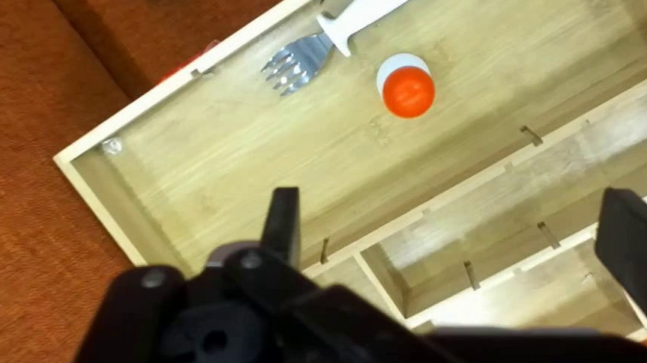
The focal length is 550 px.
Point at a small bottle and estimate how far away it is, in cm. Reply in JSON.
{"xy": [405, 81], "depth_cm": 30.0}
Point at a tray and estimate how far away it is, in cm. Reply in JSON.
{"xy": [615, 29], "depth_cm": 33.8}
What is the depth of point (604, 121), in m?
0.350
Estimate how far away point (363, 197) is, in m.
0.383
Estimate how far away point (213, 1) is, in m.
0.477
